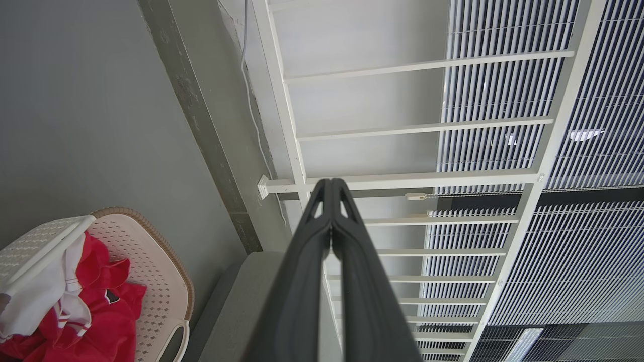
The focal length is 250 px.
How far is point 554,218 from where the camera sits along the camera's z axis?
973mm

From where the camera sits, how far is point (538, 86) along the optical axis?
2.285 ft

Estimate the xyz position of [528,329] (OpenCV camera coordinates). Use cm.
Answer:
(121.5, 92.2, 138.5)

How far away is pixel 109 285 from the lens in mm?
405

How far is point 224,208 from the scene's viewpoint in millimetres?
818

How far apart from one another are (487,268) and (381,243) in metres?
0.486

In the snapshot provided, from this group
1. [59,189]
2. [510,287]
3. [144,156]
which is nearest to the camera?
[59,189]

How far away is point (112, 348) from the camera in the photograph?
1.182ft

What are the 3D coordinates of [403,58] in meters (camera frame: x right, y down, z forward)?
(0.285, -0.405, 0.861)

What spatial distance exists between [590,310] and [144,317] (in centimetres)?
203.8

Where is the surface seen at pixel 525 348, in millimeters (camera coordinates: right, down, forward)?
(1300, 1124, 1494)

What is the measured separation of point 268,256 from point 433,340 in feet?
4.019

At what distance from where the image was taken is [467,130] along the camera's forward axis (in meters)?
0.807

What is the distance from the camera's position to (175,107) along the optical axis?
625mm

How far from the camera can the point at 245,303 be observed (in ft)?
2.015

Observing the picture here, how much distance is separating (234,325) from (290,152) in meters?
0.513

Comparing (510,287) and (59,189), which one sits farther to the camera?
(510,287)

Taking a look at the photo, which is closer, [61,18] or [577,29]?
[61,18]

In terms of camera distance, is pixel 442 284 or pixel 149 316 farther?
pixel 442 284

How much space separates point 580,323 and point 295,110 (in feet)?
6.479

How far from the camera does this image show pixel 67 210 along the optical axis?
0.383m

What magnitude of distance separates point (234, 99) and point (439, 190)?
2.710ft

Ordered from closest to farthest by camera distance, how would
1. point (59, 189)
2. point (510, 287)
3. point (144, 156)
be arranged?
point (59, 189) → point (144, 156) → point (510, 287)
